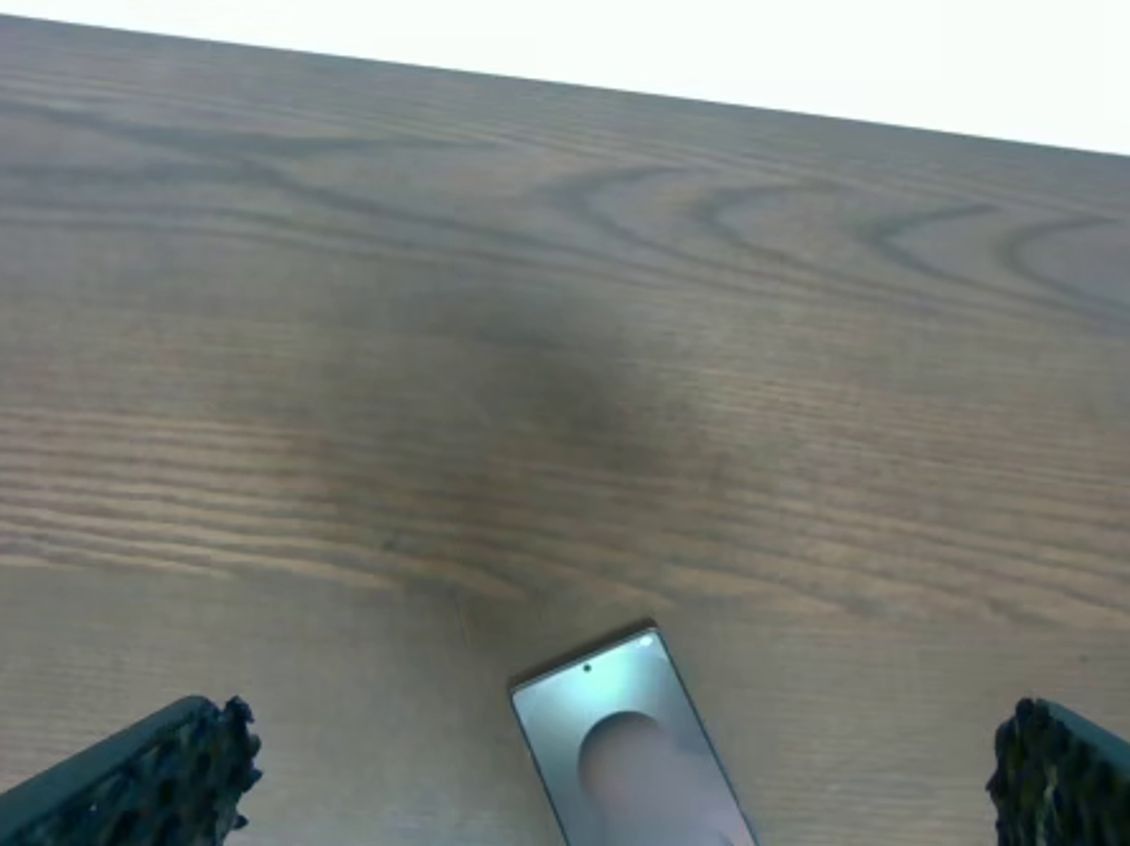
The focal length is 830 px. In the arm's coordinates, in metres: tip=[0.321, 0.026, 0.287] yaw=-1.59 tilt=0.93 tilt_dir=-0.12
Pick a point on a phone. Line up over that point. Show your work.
Phone: at (643, 799)
Going straight down, the gripper lands at: (526, 838)
Error right in the image ≈ 0.050 m
Error up in the image ≈ 0.016 m
Image right, in the arm's axes = (cos(yaw), sin(yaw)) = (cos(-1.59), sin(-1.59)) = (-0.019, -1.000)
Image up, in the arm's axes = (-sin(yaw), cos(yaw)) = (1.000, -0.019)
Move = error right × image right + error up × image up = 0.050 × (-0.019, -1.000) + 0.016 × (1.000, -0.019) = (0.015, -0.050) m
New position = tip + move = (0.321, 0.026) + (0.015, -0.050) = (0.336, -0.024) m
Length of the move = √(0.015² + (-0.050)²) = 0.052 m
Lined up before the move (within 0.02 m)? 0.052 ≥ 0.02, so no
